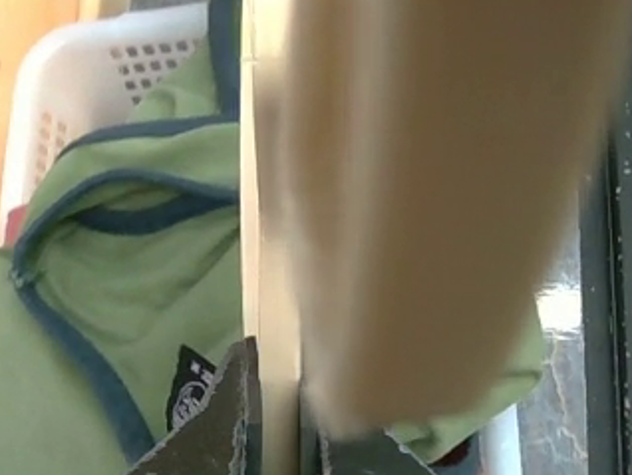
The real-world distance between the spot at [529, 468] and the spot at [495, 472] is approximately 4 inches.
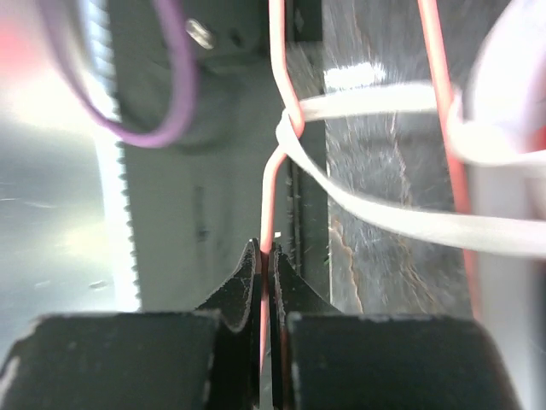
The real-world distance between the spot at [258, 174] and the spot at [123, 26] is approximately 5 inches.
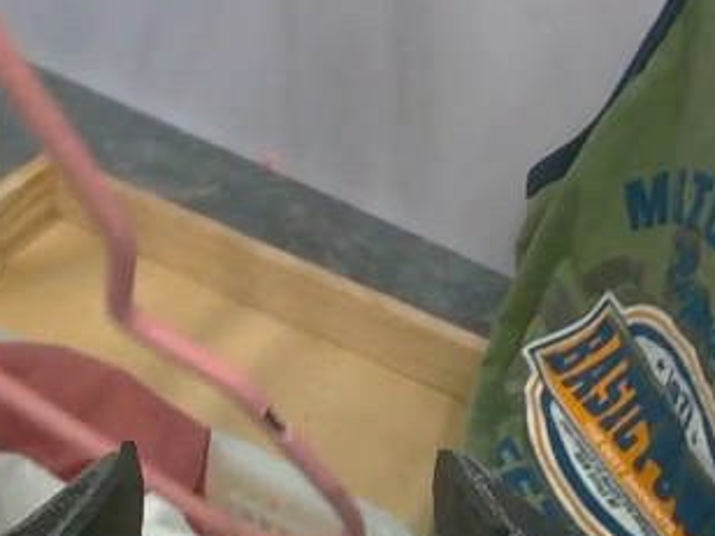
The real-world distance between the spot at [467, 10] and the spot at [567, 182] is approximately 9 inches.
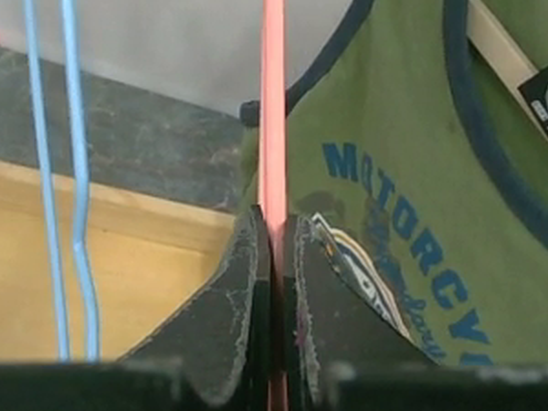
The real-world distance between the spot at [139, 90] and the spot at [516, 260] is approximately 19 inches.
